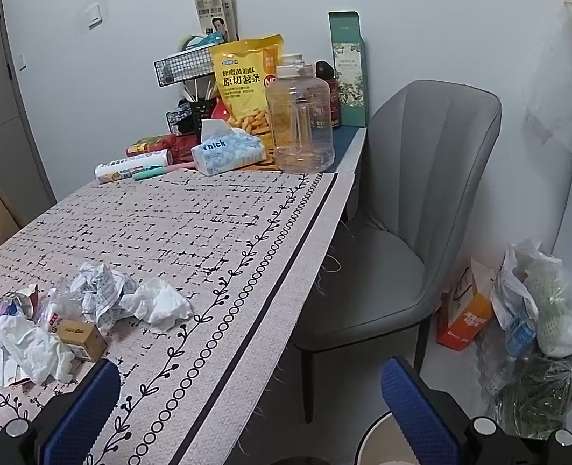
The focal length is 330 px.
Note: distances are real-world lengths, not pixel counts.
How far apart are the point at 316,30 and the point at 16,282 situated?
1016mm

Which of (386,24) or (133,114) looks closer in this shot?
(386,24)

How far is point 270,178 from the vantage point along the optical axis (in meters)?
0.62

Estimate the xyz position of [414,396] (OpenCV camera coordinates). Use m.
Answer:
(0.041, 0.049, 0.087)

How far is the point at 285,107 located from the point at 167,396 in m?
0.51

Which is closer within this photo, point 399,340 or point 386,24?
point 386,24

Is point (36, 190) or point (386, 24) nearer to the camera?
point (386, 24)

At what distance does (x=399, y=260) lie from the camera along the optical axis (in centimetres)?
85.9

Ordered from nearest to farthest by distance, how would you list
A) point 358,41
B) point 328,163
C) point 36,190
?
point 328,163 < point 358,41 < point 36,190

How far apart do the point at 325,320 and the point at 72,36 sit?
1.62m

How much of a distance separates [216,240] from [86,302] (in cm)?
20.5

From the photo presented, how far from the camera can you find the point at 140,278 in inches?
15.08

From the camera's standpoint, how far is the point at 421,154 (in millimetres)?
823

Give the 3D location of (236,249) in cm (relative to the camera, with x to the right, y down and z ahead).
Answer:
(-6.3, 2.2, 42.1)

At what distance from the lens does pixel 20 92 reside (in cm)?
139.1

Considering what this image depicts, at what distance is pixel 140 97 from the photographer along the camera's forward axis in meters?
1.21

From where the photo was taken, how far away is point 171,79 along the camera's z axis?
3.199ft

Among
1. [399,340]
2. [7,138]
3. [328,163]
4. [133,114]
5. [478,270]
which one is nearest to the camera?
[328,163]

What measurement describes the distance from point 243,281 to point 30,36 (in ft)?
6.33

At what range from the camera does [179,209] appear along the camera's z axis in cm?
54.9

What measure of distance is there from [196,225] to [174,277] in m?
0.13

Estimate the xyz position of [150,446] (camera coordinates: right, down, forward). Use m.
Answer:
(-0.099, 0.160, 0.195)

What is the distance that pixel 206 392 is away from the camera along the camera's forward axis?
0.24 metres
